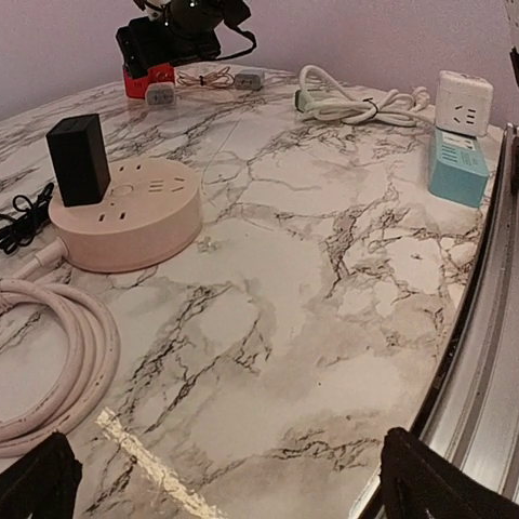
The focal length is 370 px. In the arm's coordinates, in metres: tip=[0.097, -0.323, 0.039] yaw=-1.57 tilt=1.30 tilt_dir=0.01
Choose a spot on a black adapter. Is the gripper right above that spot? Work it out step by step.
Black adapter: pixel (79, 159)
Spot straight below the gripper: (229, 488)
Gap right in the picture: about -0.084 m
Gap up in the picture: about 0.153 m
Picture right, in the arm's axes = (cos(yaw), sin(yaw)) = (cos(-1.57), sin(-1.57)) = (0.001, -1.000)
Picture up, in the arm's axes = (-sin(yaw), cos(yaw)) = (1.000, 0.001)
Move = gap right * picture right + gap up * picture up = -0.084 * (0.001, -1.000) + 0.153 * (1.000, 0.001) = (0.153, 0.084) m
New position = tip + move = (0.097, -0.323) + (0.153, 0.084) = (0.250, -0.239) m
Length of the move = sqrt(0.153^2 + 0.084^2) = 0.175 m
Lined up (within 0.02 m)? 0.175 >= 0.02, so no
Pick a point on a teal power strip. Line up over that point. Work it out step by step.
Teal power strip: pixel (457, 168)
Spot straight below the gripper: (229, 488)
Gap right in the picture: about 0.187 m
Gap up in the picture: about 0.203 m
Picture right, in the arm's axes = (cos(yaw), sin(yaw)) = (cos(-1.57), sin(-1.57)) = (0.001, -1.000)
Picture up, in the arm's axes = (-sin(yaw), cos(yaw)) = (1.000, 0.001)
Move = gap right * picture right + gap up * picture up = 0.187 * (0.001, -1.000) + 0.203 * (1.000, 0.001) = (0.203, -0.187) m
New position = tip + move = (0.097, -0.323) + (0.203, -0.187) = (0.300, -0.510) m
Length of the move = sqrt(0.203^2 + (-0.187)^2) = 0.276 m
Lined up before the move (within 0.02 m)? 0.276 >= 0.02, so no
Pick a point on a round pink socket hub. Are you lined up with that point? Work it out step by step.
Round pink socket hub: pixel (125, 211)
Spot straight below the gripper: (229, 488)
Gap right in the picture: about -0.058 m
Gap up in the picture: about 0.141 m
Picture right, in the arm's axes = (cos(yaw), sin(yaw)) = (cos(-1.57), sin(-1.57)) = (0.001, -1.000)
Picture up, in the arm's axes = (-sin(yaw), cos(yaw)) = (1.000, 0.001)
Move = gap right * picture right + gap up * picture up = -0.058 * (0.001, -1.000) + 0.141 * (1.000, 0.001) = (0.141, 0.058) m
New position = tip + move = (0.097, -0.323) + (0.141, 0.058) = (0.238, -0.265) m
Length of the move = sqrt(0.141^2 + 0.058^2) = 0.152 m
Lined up (within 0.02 m)? 0.152 >= 0.02, so no
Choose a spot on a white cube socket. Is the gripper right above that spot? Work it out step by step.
White cube socket: pixel (464, 101)
Spot straight below the gripper: (229, 488)
Gap right in the picture: about 0.238 m
Gap up in the picture: about 0.287 m
Picture right, in the arm's axes = (cos(yaw), sin(yaw)) = (cos(-1.57), sin(-1.57)) = (0.001, -1.000)
Picture up, in the arm's axes = (-sin(yaw), cos(yaw)) = (1.000, 0.001)
Move = gap right * picture right + gap up * picture up = 0.238 * (0.001, -1.000) + 0.287 * (1.000, 0.001) = (0.287, -0.238) m
New position = tip + move = (0.097, -0.323) + (0.287, -0.238) = (0.384, -0.561) m
Length of the move = sqrt(0.287^2 + (-0.238)^2) = 0.373 m
Lined up (within 0.02 m)? 0.373 >= 0.02, so no
